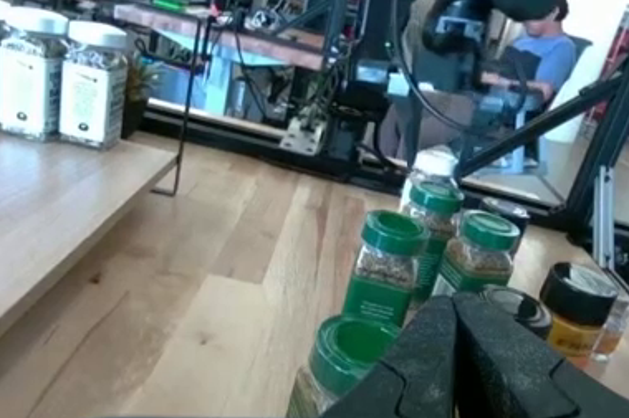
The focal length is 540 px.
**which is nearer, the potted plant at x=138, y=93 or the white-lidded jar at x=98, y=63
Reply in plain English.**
The white-lidded jar sits closer.

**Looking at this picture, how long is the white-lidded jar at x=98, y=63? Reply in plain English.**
About 11 centimetres.

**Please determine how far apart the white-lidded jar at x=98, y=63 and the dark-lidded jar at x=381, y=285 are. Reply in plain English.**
Around 33 centimetres.

